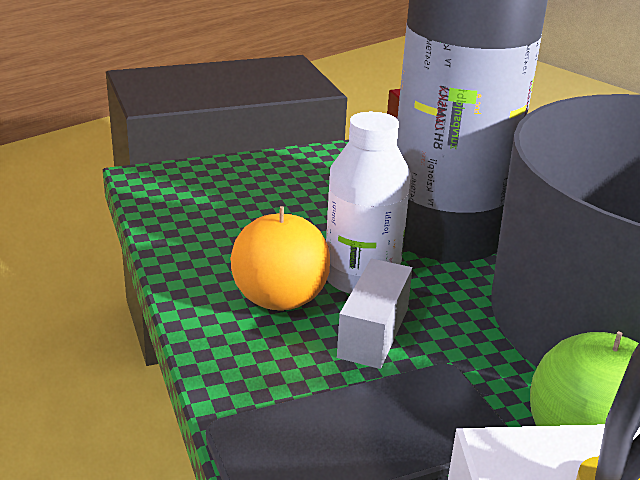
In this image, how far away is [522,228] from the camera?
490mm

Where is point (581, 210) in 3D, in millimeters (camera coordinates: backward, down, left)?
(-441, -15, -135)

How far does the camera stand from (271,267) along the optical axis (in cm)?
50.8

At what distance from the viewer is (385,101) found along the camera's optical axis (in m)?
3.256

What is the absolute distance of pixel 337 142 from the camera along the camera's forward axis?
768 mm

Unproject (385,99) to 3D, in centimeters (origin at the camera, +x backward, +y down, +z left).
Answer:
(-327.4, -54.0, -25.2)

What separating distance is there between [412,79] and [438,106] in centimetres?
2.6

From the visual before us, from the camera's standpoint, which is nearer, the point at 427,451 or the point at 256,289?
the point at 427,451

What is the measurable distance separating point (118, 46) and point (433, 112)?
2573 millimetres

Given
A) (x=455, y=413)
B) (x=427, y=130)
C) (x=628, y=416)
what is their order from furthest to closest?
(x=427, y=130)
(x=455, y=413)
(x=628, y=416)

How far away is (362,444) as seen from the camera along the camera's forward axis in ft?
1.421

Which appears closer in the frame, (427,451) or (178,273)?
(427,451)

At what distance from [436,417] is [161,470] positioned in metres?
1.257

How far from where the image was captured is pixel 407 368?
19.66 inches

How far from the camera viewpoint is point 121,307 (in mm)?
2046

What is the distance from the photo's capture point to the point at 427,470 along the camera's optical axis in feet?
1.380

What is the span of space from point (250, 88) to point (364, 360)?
127.9cm

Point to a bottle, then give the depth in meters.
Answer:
(366,200), 0.525 meters
